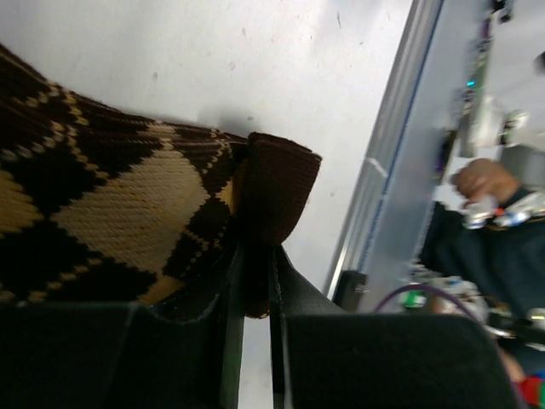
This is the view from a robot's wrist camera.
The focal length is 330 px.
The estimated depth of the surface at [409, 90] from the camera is 0.344 meters.
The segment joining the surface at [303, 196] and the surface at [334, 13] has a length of 0.115 meters.
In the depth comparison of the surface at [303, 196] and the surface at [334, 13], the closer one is the surface at [303, 196].
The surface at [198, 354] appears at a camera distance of 0.056 meters.
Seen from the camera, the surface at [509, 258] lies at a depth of 0.950 meters.
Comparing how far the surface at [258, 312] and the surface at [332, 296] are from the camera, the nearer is the surface at [258, 312].
